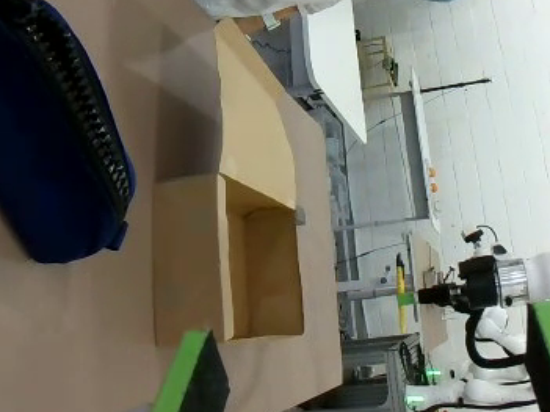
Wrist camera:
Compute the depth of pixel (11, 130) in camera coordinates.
~37 cm

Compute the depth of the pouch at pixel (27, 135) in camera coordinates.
~37 cm

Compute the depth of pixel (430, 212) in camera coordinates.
~352 cm

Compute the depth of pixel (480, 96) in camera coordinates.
~438 cm

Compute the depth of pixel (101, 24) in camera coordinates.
~56 cm

